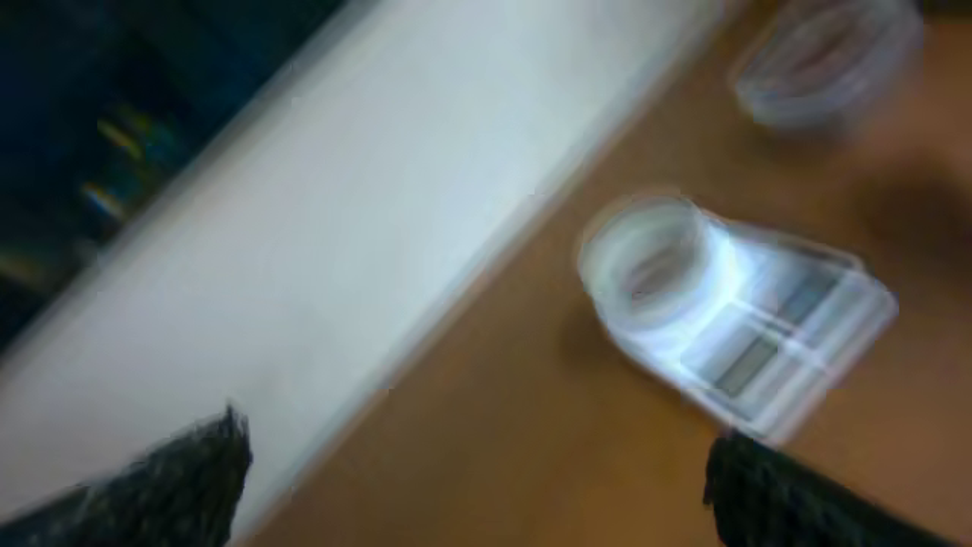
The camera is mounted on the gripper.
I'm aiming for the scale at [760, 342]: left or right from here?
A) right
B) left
A
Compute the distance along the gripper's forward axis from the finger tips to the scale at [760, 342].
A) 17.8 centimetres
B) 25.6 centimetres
B
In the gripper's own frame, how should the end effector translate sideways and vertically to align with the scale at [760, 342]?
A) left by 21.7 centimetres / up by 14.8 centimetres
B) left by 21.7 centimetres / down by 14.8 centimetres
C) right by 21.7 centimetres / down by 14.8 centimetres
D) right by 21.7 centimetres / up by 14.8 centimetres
C
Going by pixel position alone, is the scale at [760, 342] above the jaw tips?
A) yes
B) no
A
